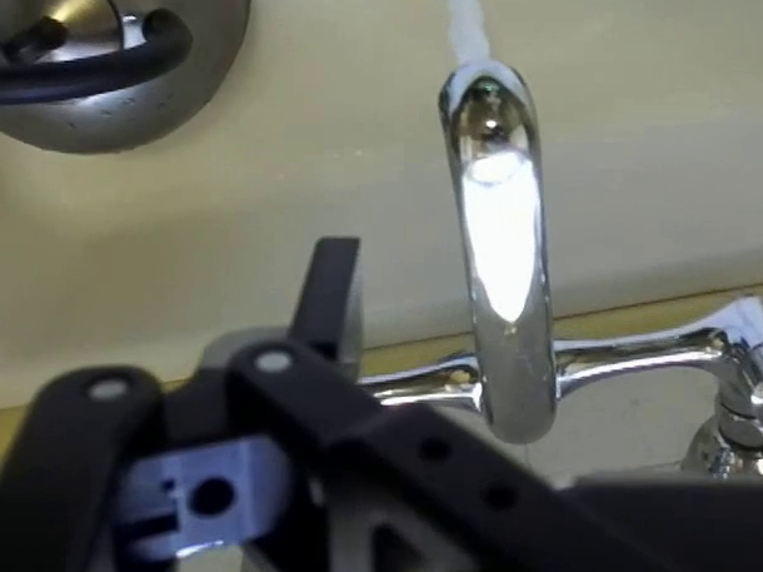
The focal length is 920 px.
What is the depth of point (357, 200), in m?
0.653
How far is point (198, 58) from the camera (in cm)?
54.4
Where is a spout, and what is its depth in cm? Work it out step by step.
Pixel: (488, 108)
Edge pixels: (465, 257), (544, 246)
Span in the image = √((544 − 465)² + (257 − 246)²) = 80 px
True span ≈ 2.5 cm
Depth = focal length × true span ÷ span in the image = 920 × 2.5 ÷ 80 = 28.8 cm
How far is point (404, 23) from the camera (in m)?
0.630
